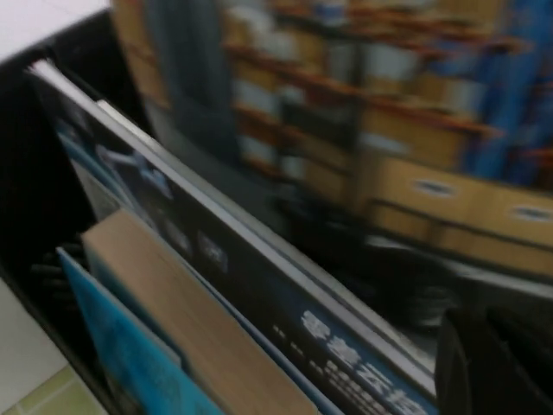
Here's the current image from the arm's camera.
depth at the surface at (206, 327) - 22.6cm
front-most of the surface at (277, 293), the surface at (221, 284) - the surface at (277, 293)
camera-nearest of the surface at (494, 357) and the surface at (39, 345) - the surface at (494, 357)
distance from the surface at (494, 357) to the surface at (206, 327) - 15.4cm
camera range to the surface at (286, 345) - 20.8cm
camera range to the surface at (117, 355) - 28.6cm
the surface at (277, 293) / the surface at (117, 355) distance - 13.8cm
